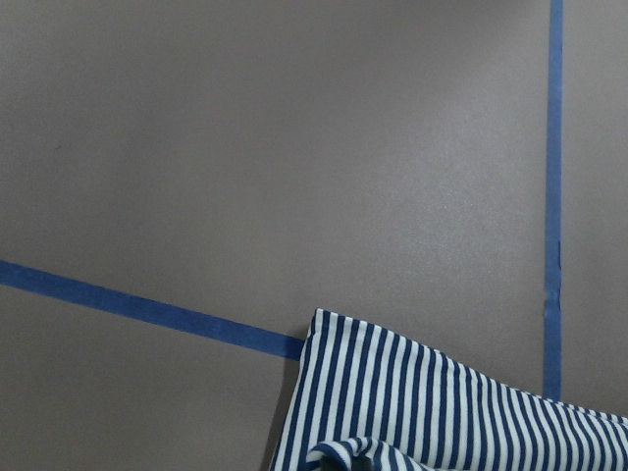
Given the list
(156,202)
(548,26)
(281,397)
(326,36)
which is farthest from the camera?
(548,26)

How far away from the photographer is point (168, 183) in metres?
0.226

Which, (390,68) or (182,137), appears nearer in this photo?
(182,137)

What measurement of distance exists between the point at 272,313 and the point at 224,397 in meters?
0.042

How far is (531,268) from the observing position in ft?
0.808

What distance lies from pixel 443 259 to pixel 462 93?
0.109m

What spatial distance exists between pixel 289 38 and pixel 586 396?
9.89 inches

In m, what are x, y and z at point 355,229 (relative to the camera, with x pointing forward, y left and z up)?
(0.235, -0.021, 0.005)

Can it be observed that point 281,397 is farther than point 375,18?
No

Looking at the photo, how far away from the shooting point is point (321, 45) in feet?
0.891

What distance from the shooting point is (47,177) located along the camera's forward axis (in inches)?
8.54

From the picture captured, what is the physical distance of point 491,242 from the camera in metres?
0.247

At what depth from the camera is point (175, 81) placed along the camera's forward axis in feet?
0.809

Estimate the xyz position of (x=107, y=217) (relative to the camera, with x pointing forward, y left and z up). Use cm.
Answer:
(21.5, 9.8, 1.0)

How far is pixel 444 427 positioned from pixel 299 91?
0.187 metres

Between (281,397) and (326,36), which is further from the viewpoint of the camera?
(326,36)

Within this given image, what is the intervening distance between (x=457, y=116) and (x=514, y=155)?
0.041 metres

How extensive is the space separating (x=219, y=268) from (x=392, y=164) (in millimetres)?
110

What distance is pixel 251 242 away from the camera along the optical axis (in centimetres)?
22.2

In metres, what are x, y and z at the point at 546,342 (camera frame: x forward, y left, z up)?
(0.233, -0.118, -0.053)

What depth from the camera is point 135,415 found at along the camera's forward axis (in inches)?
7.44

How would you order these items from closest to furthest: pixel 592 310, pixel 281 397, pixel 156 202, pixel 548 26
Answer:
pixel 281 397 → pixel 156 202 → pixel 592 310 → pixel 548 26

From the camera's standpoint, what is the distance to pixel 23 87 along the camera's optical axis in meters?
0.231
